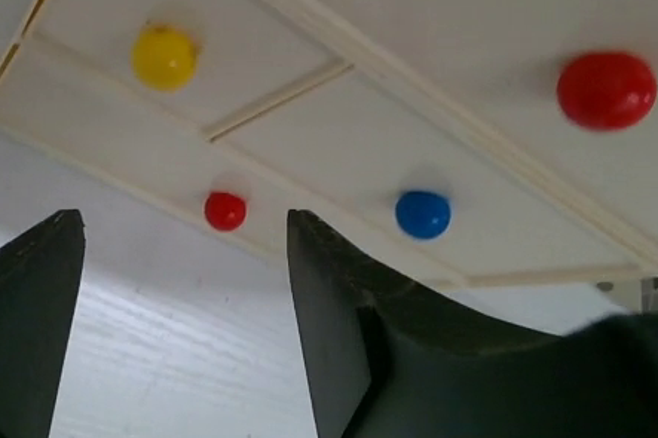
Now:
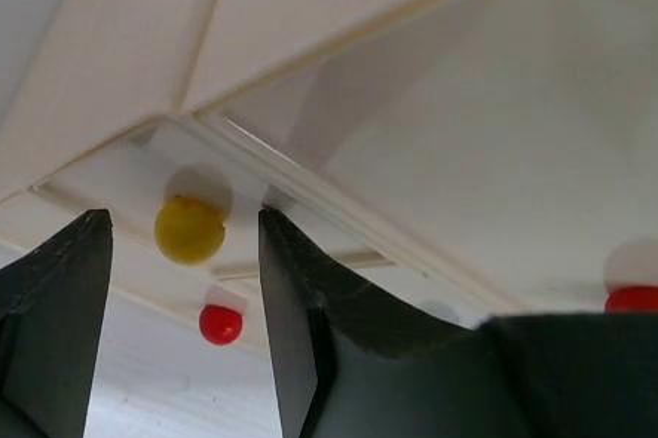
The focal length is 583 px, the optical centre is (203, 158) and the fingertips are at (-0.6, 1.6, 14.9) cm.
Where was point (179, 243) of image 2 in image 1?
[154, 72]
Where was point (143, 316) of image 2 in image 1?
[151, 215]
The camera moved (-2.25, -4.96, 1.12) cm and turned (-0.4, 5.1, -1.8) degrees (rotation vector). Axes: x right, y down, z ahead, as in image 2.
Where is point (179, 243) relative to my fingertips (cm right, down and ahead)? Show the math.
Same point in image 1: (154, 72)
Lens distortion: small
Without the rotation = (154, 72) rotated by (0.4, -5.1, 1.8) degrees = (104, 64)
Disparity in y = 64 - 243 = -179 px
Pixels from centre = 64 - 158 = -94 px
Depth = (focal length × move down - pixels from centre × move ahead) / disparity = (583 × (-4.96) - (-94) × 1.12) / (-179) = (-2891.68 - (-105.28)) / (-179) = -2786.4 / (-179) = 15.6 cm
Right of the camera = (x - centre x) × depth / focal length = (179 - 203) × 15.6 / 583 = -0.6 cm
Down from the camera = (y - centre y) × depth / focal length = (243 - 158) × 15.6 / 583 = 2.3 cm
Offset = (right, down, depth) - fingertips = (-0.6, 2.3, 15.6) - (-0.6, 1.6, 14.9) = (0.0, 0.7, 0.7) cm
Between the fingers? yes
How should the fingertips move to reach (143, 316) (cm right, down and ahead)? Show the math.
Same point in image 1: (151, 215)
Lens distortion: small
Without the rotation = (151, 215) rotated by (0.4, -5.1, 1.8) degrees = (96, 209)
Disparity in y = 209 - 316 = -107 px
Pixels from centre = 209 - 158 = 51 px
Depth = (focal length × move down - pixels from centre × move ahead) / disparity = (583 × (-4.96) - 51 × 1.12) / (-107) = (-2891.68 - 57.12) / (-107) = -2948.8 / (-107) = 27.6 cm
Right of the camera = (x - centre x) × depth / focal length = (143 - 203) × 27.6 / 583 = -2.8 cm
Down from the camera = (y - centre y) × depth / focal length = (316 - 158) × 27.6 / 583 = 7.5 cm
Offset = (right, down, depth) - fingertips = (-2.8, 7.5, 27.6) - (-0.6, 1.6, 14.9) = (-2.2, 5.9, 12.7) cm
Between the fingers? no
